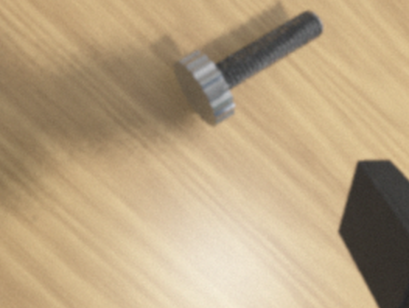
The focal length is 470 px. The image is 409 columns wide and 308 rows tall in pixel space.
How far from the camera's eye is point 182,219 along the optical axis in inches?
7.64

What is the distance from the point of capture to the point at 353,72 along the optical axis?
211 millimetres

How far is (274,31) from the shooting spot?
183 mm

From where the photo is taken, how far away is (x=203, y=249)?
198 millimetres

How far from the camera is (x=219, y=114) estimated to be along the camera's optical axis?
169 millimetres

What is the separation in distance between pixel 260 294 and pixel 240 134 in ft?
0.22

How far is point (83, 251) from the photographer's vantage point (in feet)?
0.60

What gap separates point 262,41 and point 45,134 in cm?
9.0

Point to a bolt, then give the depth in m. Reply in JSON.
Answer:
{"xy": [240, 65], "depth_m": 0.175}

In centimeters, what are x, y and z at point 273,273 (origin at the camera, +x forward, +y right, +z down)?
(20.7, 2.7, 4.9)

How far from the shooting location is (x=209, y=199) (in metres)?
0.20

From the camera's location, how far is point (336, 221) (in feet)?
0.70

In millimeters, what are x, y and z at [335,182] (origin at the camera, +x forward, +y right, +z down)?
(212, 54, 12)
